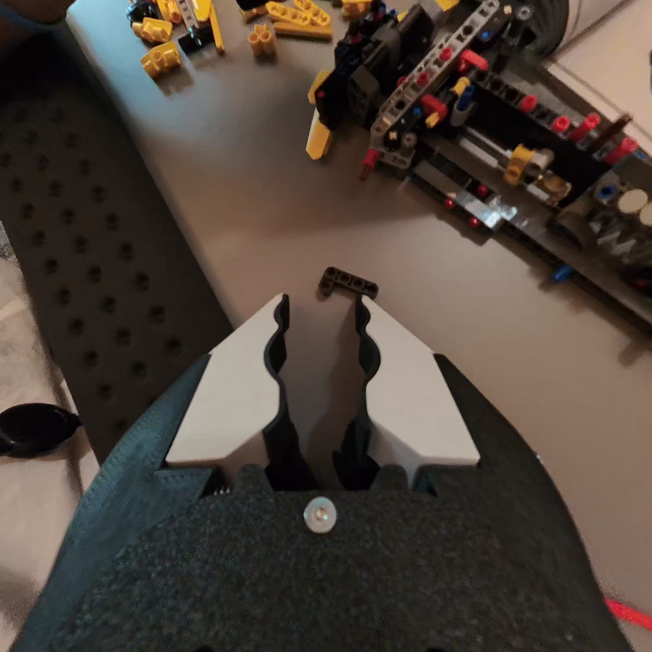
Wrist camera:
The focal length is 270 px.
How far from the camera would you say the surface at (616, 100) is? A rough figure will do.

14 cm.

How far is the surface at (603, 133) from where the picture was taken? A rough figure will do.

11 cm.

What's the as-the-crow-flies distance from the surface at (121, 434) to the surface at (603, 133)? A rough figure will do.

26 cm.

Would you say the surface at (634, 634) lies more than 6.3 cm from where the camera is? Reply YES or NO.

YES.

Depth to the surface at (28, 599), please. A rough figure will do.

14 cm.

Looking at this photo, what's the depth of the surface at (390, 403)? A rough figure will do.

8 cm.

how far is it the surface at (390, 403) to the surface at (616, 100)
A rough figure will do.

20 cm.

